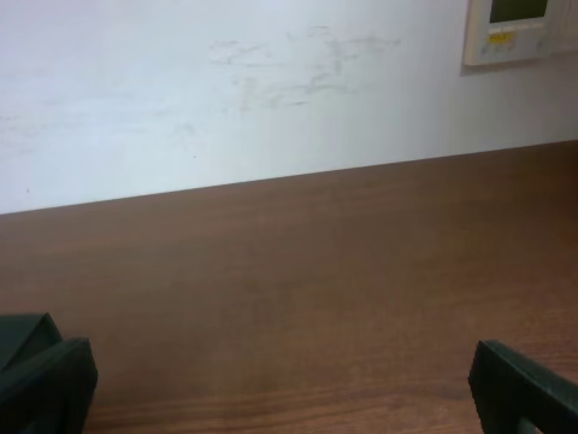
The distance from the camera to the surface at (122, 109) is 21.9 inches.
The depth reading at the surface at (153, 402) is 11.4 inches.
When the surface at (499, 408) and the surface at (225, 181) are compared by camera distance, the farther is the surface at (225, 181).
